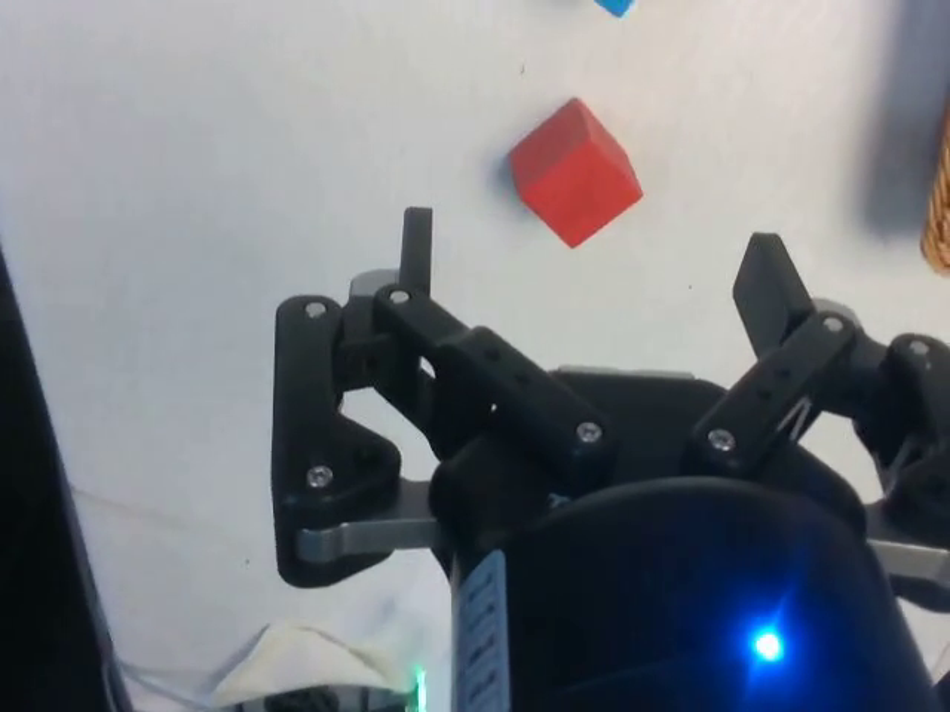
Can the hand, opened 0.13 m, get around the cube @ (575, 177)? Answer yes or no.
yes
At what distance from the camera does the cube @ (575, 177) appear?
19 in
